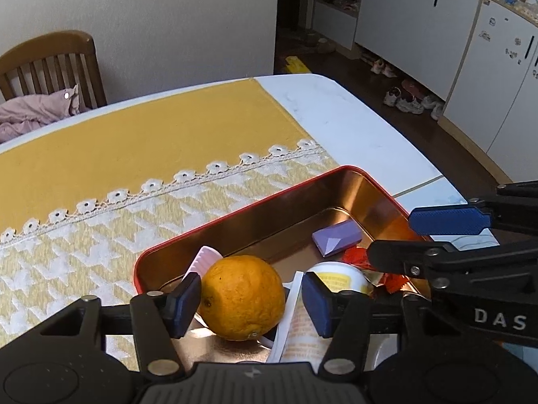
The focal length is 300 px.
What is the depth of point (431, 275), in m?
0.108
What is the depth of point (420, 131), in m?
1.642
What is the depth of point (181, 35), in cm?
94.9
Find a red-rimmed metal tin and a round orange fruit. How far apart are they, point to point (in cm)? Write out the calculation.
Red-rimmed metal tin: at (238, 213), depth ≈ 19.6 cm
Round orange fruit: at (242, 296), depth ≈ 15.7 cm
Offset across the image ≈ 4.5 cm
Depth offset = 19.6 - 15.7 = 3.9 cm
Distance = √(offset across the image² + depth offset²) = √(4.5² + 3.9²) = 6.0 cm
